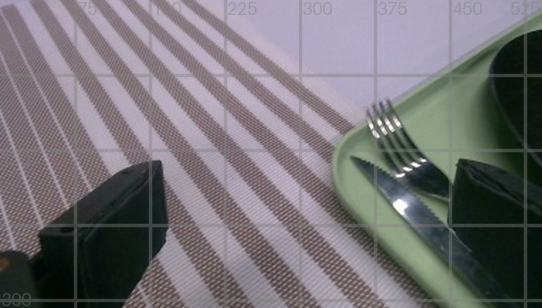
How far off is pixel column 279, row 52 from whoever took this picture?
About 24.7 cm

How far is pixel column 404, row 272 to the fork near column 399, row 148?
About 7.1 cm

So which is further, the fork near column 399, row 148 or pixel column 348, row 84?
Pixel column 348, row 84

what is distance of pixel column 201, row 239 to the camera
About 14.9 cm

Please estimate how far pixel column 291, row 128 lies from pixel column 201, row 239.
About 8.7 cm

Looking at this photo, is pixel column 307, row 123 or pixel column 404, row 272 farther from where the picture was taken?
Pixel column 307, row 123

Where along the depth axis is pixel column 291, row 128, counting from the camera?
About 19.6 cm

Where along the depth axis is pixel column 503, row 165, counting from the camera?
About 17.7 cm

